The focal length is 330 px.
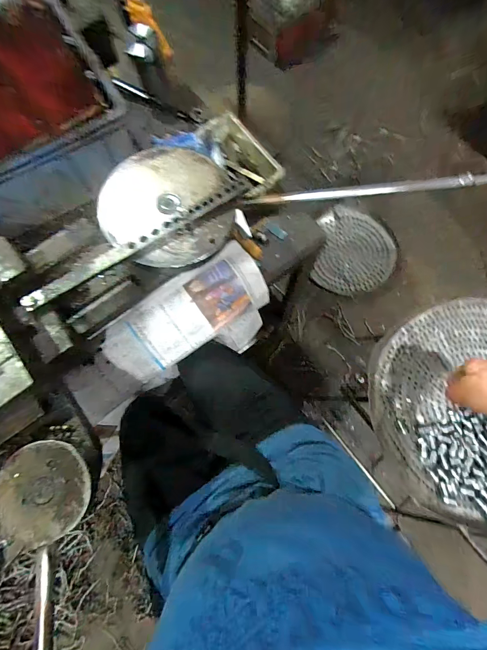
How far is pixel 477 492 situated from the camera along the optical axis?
21.44 inches

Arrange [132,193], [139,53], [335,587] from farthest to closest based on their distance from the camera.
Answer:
[139,53] > [132,193] > [335,587]

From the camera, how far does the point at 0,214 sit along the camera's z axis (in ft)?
1.850

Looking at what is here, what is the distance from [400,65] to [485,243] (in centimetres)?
97.1

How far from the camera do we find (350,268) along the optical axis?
1.369 meters

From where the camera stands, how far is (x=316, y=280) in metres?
1.315

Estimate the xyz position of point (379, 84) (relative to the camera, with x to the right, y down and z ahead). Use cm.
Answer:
(68.5, -121.2, 167.0)

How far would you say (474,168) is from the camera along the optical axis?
1541mm

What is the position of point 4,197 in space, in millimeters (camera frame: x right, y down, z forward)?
(-392, -208, 543)

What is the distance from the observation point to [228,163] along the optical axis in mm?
614

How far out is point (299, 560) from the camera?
0.854ft

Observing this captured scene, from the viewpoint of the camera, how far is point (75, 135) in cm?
52.3

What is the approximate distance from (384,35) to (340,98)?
0.963 ft

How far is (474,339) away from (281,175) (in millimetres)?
459

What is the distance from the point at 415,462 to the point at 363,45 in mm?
1916

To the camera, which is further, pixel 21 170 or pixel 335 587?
pixel 21 170

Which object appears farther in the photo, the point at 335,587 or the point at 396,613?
the point at 335,587

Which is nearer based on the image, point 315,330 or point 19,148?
point 19,148

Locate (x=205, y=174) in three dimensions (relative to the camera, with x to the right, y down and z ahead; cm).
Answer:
(-5.5, -21.9, 48.3)

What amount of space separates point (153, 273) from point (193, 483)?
35.5 cm

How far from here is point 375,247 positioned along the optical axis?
1.362m

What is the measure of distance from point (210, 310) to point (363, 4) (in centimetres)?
183.6

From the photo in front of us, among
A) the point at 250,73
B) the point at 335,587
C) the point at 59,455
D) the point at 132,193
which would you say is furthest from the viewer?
the point at 250,73
